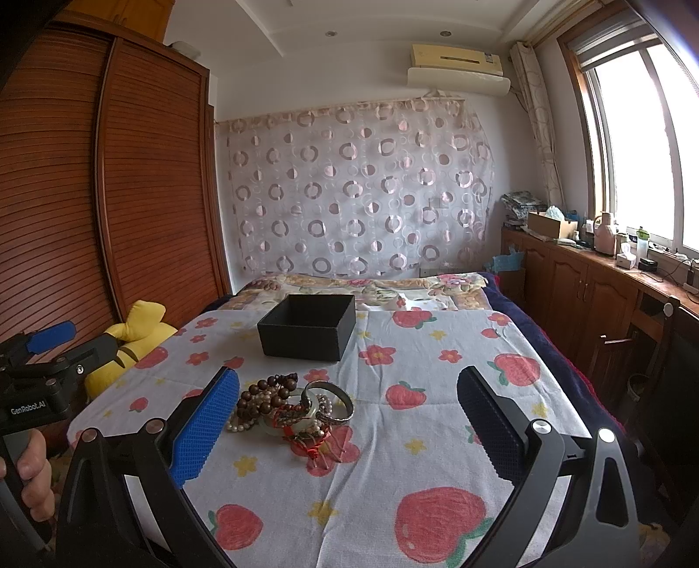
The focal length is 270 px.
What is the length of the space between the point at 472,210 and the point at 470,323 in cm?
186.3

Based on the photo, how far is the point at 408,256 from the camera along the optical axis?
2.184m

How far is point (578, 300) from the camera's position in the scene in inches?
41.70

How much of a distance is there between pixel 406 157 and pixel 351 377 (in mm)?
2014

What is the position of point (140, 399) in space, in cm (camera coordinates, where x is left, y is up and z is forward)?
(30.7, -15.5, 28.7)

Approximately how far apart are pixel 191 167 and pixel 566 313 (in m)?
2.181

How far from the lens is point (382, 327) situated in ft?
1.532

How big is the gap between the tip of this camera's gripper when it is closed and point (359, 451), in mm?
153

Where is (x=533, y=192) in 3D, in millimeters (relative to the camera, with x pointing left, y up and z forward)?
(-1634, 904, 1838)

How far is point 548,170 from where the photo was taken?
1.459 meters

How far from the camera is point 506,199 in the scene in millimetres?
1878

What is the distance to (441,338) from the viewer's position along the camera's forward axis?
41.5cm

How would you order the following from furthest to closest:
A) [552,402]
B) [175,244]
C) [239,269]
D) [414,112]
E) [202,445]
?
[239,269], [414,112], [175,244], [552,402], [202,445]

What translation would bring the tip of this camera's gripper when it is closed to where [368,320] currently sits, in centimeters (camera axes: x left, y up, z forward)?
(-3.5, -1.2, 37.0)

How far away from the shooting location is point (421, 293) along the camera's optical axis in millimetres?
1316

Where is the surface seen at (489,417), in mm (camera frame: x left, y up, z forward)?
(-47, -41, 73)

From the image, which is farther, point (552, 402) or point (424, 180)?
point (424, 180)

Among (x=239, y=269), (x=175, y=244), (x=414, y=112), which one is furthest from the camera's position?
(x=239, y=269)

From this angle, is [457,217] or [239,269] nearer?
[457,217]

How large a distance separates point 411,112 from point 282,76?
117.9 cm

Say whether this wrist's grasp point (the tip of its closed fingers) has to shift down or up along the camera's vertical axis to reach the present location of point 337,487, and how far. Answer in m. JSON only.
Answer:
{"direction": "down", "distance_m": 0.132}

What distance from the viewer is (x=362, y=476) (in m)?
0.201

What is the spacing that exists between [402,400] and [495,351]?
0.176 meters

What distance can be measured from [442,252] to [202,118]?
6.500 ft

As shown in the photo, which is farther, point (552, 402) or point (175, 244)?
point (175, 244)

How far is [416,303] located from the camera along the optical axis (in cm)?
120.9

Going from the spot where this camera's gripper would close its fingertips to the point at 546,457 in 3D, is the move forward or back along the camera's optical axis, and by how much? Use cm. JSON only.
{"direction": "back", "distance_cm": 8.3}
